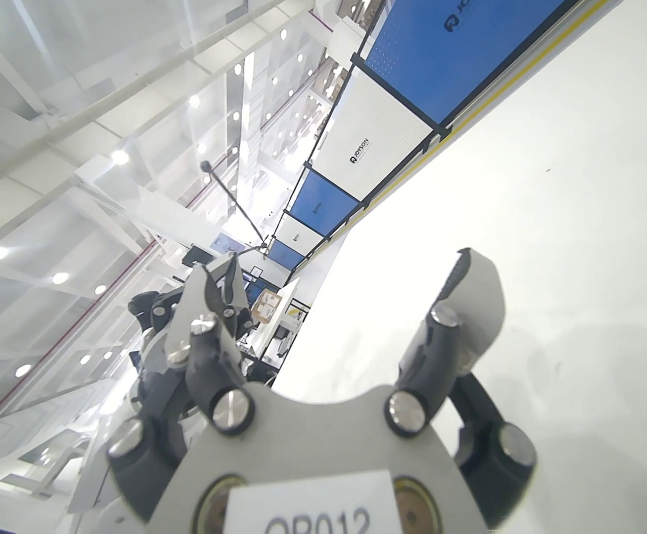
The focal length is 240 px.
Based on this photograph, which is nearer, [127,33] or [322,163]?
[322,163]

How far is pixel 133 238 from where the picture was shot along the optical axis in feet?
20.783

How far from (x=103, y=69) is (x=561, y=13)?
7.306 metres

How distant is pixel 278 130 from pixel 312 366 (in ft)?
26.454

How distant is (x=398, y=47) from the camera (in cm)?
181.6

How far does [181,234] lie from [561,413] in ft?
21.194

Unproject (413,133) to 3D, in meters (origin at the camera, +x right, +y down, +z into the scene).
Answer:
(0.881, -1.227, 2.301)

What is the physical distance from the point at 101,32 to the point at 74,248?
4.525 meters

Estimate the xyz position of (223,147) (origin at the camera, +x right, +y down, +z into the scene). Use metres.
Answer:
(-3.265, -3.435, 7.186)

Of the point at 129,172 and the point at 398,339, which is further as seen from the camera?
the point at 129,172

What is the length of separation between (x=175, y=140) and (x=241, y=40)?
10.271ft

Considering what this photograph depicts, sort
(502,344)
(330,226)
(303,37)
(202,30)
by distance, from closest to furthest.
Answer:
1. (502,344)
2. (330,226)
3. (202,30)
4. (303,37)

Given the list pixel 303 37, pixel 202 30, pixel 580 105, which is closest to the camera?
pixel 580 105

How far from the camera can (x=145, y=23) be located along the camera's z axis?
4791 mm

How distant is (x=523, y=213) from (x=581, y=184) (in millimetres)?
40

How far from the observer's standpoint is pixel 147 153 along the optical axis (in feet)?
18.466

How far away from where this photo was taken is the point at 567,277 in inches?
6.05

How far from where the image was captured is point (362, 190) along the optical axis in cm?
308.8

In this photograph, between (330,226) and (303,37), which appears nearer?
(330,226)

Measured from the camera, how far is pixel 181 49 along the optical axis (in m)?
5.563

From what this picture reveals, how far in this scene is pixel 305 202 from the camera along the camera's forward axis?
3684 millimetres

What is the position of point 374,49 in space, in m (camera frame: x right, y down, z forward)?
(0.397, -1.703, 1.880)

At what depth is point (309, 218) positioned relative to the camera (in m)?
3.990
